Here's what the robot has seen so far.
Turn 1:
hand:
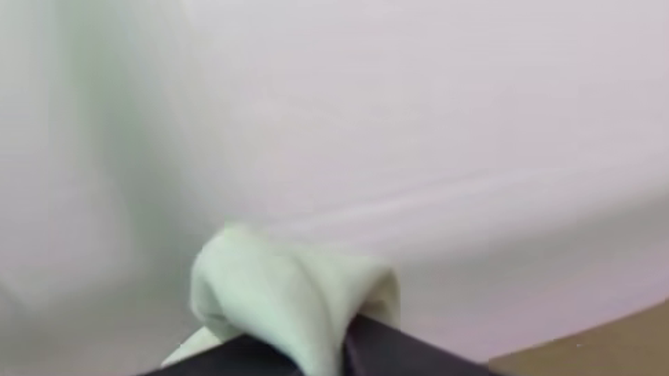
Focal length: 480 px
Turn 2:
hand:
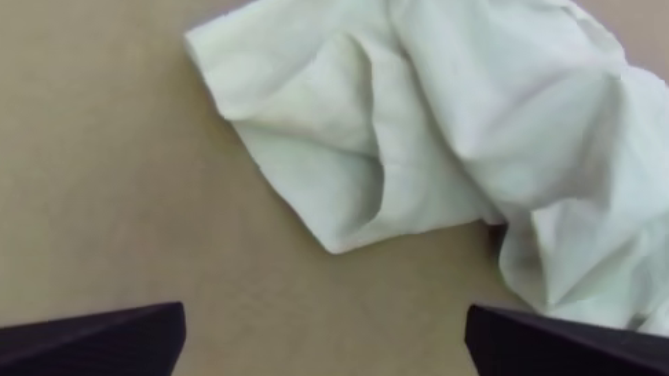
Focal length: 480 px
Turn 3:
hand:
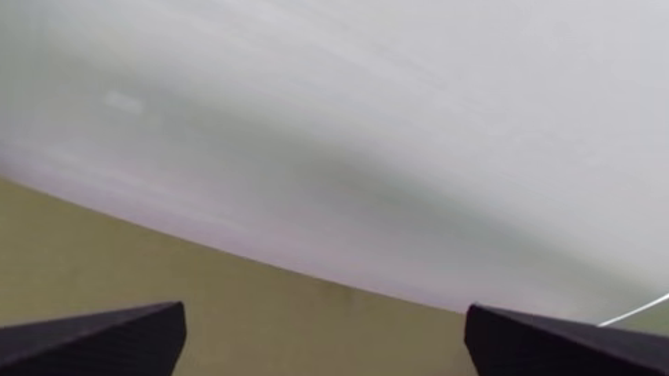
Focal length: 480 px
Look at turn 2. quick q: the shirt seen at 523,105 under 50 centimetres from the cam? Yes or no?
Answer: yes
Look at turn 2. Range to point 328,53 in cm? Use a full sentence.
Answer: Seen from the camera, point 328,53 lies at a depth of 20.8 centimetres.
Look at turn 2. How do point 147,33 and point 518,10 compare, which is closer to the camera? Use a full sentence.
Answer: The nearer to the camera, of point 147,33 and point 518,10, is point 147,33.
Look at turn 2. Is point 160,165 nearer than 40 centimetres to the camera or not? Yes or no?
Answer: yes
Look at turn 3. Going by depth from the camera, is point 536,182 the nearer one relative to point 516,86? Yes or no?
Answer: no
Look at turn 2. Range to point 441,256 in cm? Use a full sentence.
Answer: Measured from the camera, point 441,256 is 24.2 centimetres away.
